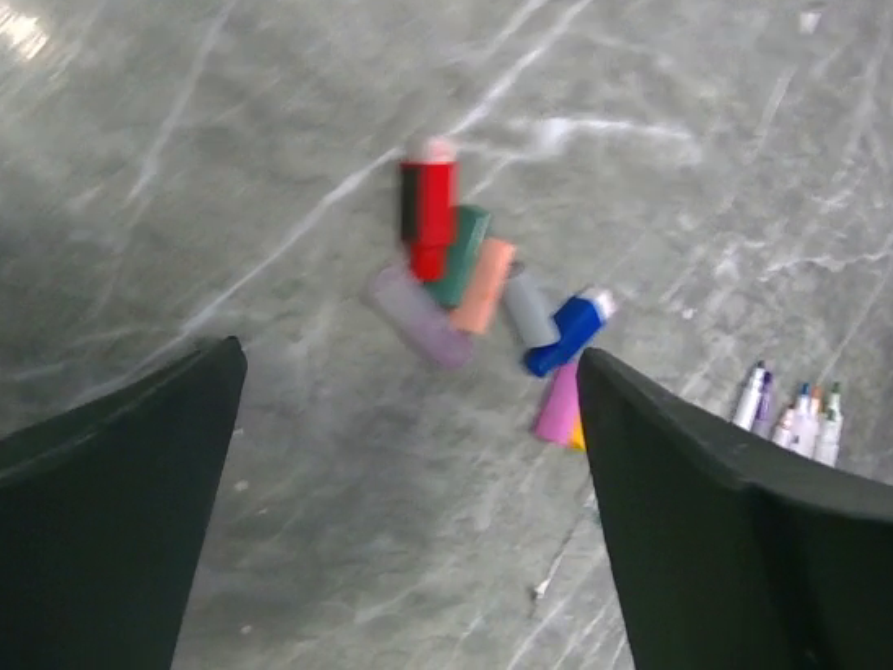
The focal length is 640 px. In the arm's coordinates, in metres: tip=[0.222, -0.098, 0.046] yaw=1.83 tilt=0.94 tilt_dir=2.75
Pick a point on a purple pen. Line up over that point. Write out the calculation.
Purple pen: at (395, 294)
Spot straight below the gripper: (328, 326)
Gap right in the image: about 0.021 m
Gap up in the image: about 0.007 m
Image right, in the arm's axes = (cos(yaw), sin(yaw)) = (cos(1.83), sin(1.83)) = (-0.256, 0.967)
Image up, in the arm's axes = (-sin(yaw), cos(yaw)) = (-0.967, -0.256)
Move = gap right * image right + gap up * image up = 0.021 * (-0.256, 0.967) + 0.007 * (-0.967, -0.256) = (-0.012, 0.019) m
Target = tip + move = (0.222, -0.098) + (-0.012, 0.019) = (0.210, -0.079) m
Length of the move = sqrt((-0.012)^2 + 0.019^2) = 0.022 m
Lined up before moving (within 0.02 m)? 0.022 >= 0.02, so no
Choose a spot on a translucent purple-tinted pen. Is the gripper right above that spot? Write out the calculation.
Translucent purple-tinted pen: at (765, 413)
Spot straight below the gripper: (328, 326)
Gap right in the image: about 0.266 m
Gap up in the image: about -0.088 m
Image right, in the arm's axes = (cos(yaw), sin(yaw)) = (cos(1.83), sin(1.83)) = (-0.256, 0.967)
Image up, in the arm's axes = (-sin(yaw), cos(yaw)) = (-0.967, -0.256)
Move = gap right * image right + gap up * image up = 0.266 * (-0.256, 0.967) + (-0.088) * (-0.967, -0.256) = (0.017, 0.280) m
Target = tip + move = (0.222, -0.098) + (0.017, 0.280) = (0.239, 0.182) m
Length of the move = sqrt(0.017^2 + 0.280^2) = 0.281 m
Lined up (within 0.02 m)? 0.281 >= 0.02, so no
